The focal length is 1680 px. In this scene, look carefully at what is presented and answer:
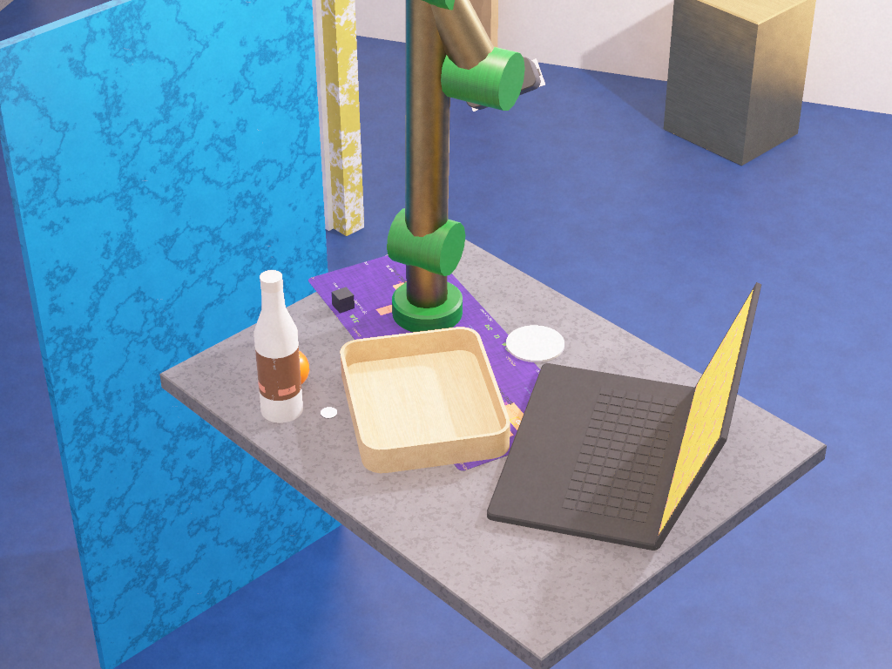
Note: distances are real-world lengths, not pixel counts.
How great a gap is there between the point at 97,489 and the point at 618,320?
1.563 metres

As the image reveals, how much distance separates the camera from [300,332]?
2.543 metres

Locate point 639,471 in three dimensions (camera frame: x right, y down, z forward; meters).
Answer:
(0.262, 0.185, 2.263)

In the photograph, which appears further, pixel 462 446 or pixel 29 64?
pixel 29 64

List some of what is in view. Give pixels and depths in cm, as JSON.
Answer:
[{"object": "laptop", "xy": [619, 447], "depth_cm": 230.4}, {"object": "tray", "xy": [423, 400], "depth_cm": 240.4}]

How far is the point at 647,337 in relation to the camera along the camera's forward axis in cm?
402.6

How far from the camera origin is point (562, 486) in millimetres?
2241

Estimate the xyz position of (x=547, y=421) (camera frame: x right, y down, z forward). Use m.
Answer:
(0.142, 0.122, 2.351)

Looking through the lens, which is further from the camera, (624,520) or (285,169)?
(285,169)

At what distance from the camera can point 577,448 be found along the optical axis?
90.71 inches

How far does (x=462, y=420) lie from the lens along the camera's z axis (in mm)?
2368

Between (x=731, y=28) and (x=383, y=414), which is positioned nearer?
(x=383, y=414)

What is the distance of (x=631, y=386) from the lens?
2.413m

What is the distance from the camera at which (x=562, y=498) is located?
2222 mm

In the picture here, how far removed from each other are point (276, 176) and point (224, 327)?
0.959 feet

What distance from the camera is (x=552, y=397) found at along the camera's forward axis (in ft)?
7.851

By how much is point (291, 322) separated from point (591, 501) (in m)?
0.476

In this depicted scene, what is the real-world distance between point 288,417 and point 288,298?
74.0 cm
